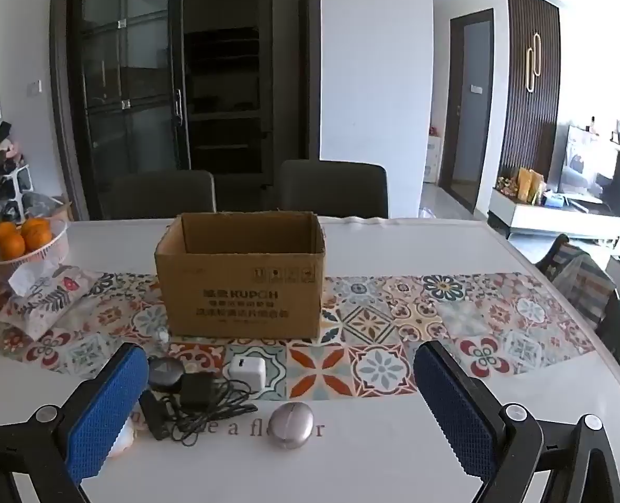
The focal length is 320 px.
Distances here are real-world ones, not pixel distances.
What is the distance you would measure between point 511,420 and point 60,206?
221.4 cm

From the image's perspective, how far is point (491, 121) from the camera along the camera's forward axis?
8.167ft

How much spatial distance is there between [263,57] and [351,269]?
1.470 meters

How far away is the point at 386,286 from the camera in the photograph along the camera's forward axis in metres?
0.620

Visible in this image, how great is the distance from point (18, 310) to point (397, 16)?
1866 mm

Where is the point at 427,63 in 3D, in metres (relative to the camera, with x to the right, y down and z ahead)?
(0.641, -0.981, 1.410)

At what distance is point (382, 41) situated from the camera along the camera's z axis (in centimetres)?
135.1

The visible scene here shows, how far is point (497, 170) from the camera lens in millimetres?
2508

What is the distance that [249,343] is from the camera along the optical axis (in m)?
0.474

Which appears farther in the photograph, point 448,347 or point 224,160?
point 224,160

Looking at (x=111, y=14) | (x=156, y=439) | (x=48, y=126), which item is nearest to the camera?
(x=156, y=439)

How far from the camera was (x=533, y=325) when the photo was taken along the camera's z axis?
20.07 inches

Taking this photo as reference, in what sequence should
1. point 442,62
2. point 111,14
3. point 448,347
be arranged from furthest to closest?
point 442,62
point 111,14
point 448,347

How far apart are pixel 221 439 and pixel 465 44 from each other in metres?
4.143

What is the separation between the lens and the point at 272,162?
1862 mm

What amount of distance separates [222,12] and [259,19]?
0.883 ft

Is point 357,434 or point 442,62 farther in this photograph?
point 442,62

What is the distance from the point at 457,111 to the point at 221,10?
297.4 centimetres

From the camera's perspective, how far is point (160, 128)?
1.603m

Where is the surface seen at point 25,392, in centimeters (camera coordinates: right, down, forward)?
(-42.9, 22.0, 31.2)

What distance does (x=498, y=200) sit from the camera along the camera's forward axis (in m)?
2.467

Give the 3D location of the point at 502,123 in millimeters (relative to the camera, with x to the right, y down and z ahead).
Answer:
(1733, -1119, 2330)

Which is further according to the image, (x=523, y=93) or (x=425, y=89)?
(x=523, y=93)
